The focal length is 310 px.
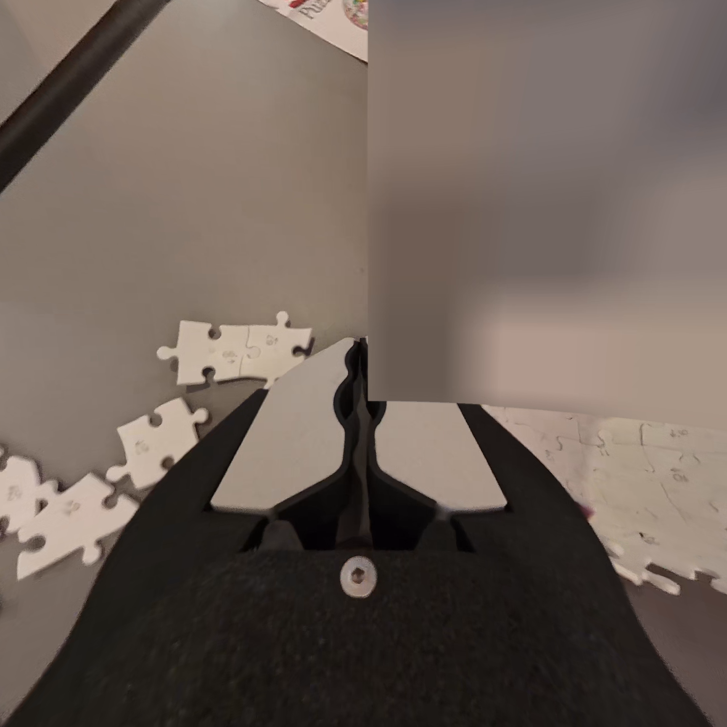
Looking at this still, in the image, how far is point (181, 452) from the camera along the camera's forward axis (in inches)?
5.06

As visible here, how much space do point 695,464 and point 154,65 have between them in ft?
1.057

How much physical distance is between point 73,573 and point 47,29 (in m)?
0.274

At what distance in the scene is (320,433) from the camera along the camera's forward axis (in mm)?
80

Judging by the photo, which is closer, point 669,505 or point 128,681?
point 128,681

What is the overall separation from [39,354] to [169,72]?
6.55 inches

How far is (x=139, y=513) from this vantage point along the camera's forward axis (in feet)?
0.202

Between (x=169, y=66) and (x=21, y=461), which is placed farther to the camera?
(x=169, y=66)

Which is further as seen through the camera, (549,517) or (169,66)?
(169,66)

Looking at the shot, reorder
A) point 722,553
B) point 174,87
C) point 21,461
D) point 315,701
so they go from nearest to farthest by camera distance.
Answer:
point 315,701
point 722,553
point 21,461
point 174,87

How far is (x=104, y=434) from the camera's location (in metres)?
0.128

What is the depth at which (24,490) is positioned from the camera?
0.388 feet

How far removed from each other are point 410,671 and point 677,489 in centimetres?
13.6

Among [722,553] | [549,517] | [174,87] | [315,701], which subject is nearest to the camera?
[315,701]

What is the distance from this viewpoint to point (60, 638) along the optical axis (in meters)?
0.111

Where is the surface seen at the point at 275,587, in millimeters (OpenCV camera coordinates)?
(-14, 35, 48)

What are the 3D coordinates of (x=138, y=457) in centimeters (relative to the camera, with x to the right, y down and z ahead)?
(-9.2, 3.9, 12.6)

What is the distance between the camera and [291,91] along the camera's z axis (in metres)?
0.179

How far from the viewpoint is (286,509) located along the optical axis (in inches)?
2.48

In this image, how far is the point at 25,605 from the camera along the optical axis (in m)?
0.112

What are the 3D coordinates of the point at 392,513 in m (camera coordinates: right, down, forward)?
(0.007, 0.035, 0.072)

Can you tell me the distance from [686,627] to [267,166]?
0.303m

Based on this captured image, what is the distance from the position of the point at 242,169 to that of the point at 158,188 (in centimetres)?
4.3
